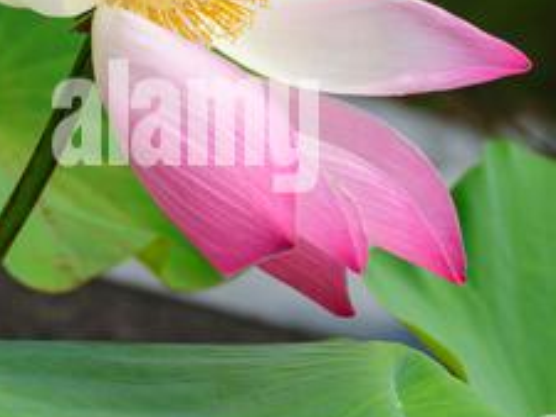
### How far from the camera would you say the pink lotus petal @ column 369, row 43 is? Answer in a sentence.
The depth is 69.3 cm.

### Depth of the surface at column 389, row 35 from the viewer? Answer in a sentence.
It's about 69.2 cm away.

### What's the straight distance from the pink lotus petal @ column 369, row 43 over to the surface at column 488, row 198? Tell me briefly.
Looks like 21.2 cm.

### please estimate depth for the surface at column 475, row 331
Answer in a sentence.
The surface at column 475, row 331 sits about 85.9 cm away.

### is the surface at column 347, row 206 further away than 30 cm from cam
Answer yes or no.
yes

